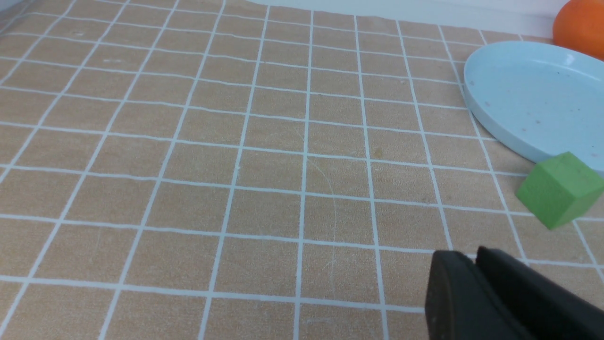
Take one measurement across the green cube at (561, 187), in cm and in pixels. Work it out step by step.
Real size: about 4.7 cm
Edge pixels: (536, 216), (583, 163)
Size in pixels = sqrt((583 - 536)^2 + (216 - 163)^2) = 71 px
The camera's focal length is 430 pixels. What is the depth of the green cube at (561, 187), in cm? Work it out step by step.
Depth = focal length * real size / size in pixels = 430 * 4.7 / 71 = 28.5 cm
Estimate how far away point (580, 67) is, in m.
0.435
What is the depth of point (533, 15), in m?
0.528
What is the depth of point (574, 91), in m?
0.431
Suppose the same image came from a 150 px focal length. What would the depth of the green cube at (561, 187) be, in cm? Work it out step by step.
Depth = focal length * real size / size in pixels = 150 * 4.7 / 71 = 9.9 cm
